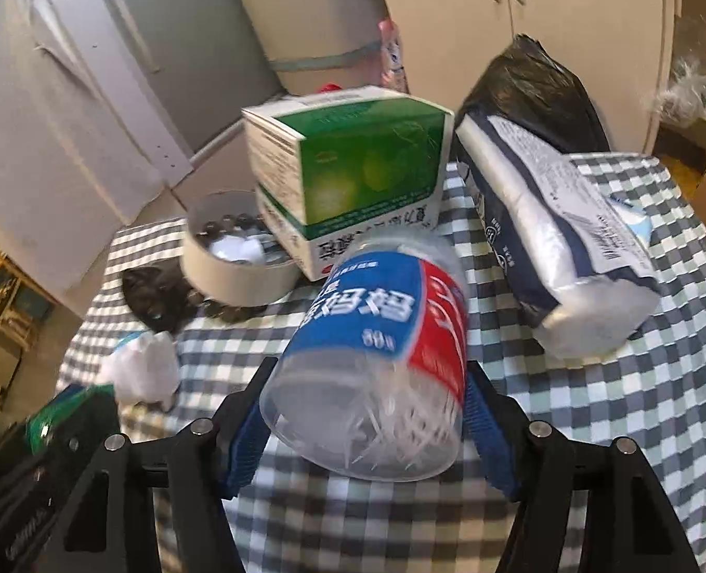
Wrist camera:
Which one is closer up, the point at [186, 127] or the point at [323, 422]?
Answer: The point at [323, 422].
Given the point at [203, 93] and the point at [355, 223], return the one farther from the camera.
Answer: The point at [203, 93].
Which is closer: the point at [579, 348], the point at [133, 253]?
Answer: The point at [579, 348].
